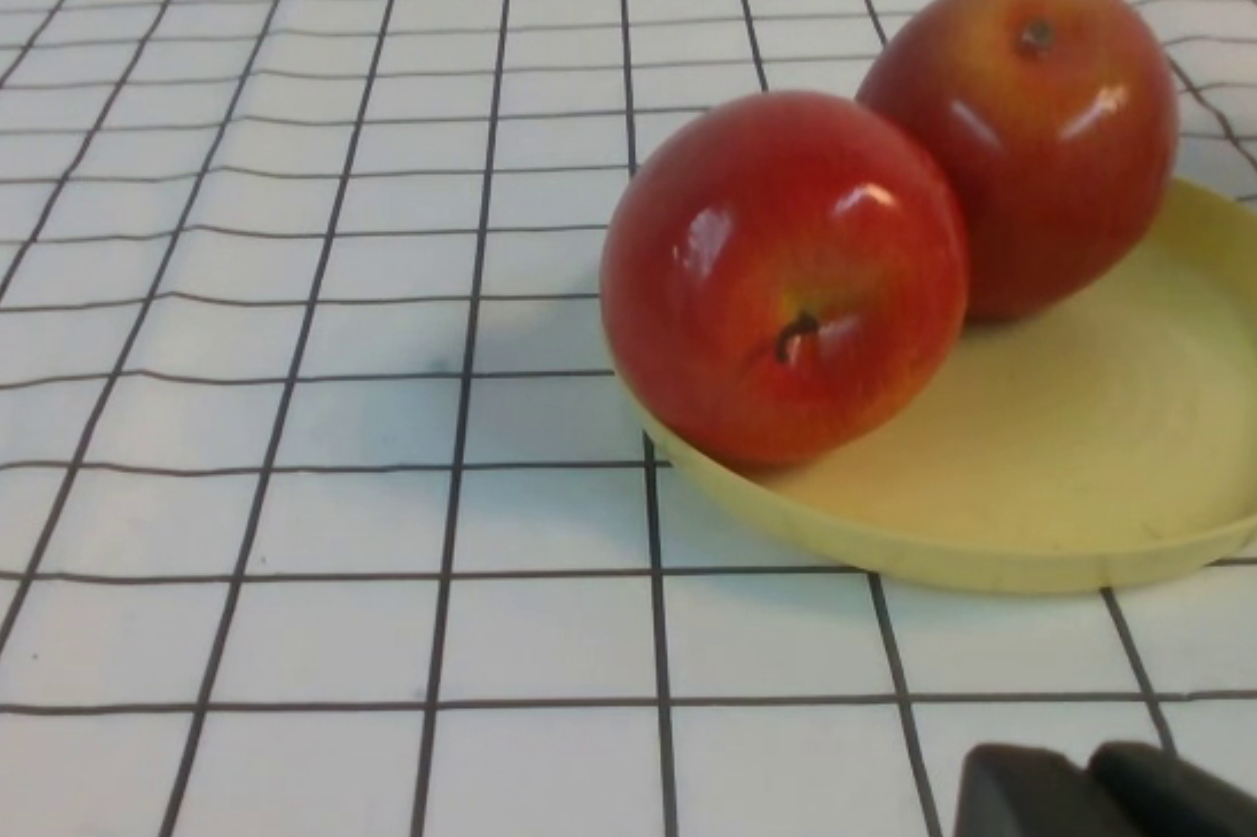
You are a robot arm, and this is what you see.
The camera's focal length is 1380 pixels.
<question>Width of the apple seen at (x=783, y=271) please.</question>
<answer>3.1 inches</answer>
